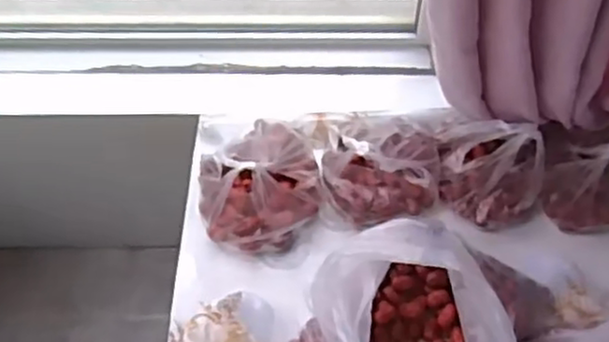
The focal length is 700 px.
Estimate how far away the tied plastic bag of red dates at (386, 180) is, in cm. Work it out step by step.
Endpoints: (321, 179), (436, 179)
True size ≈ 14.1 cm
Apparent size = 436 - 321 = 115 px
Depth = focal length * true size / apparent size = 700 * 14.1 / 115 = 85.8 cm
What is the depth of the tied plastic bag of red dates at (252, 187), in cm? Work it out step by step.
Endpoints: (260, 119), (259, 254)
True size ≈ 16.6 cm
Apparent size = sqrt((260 - 259)^2 + (254 - 119)^2) = 135 px
Depth = focal length * true size / apparent size = 700 * 16.6 / 135 = 86.1 cm
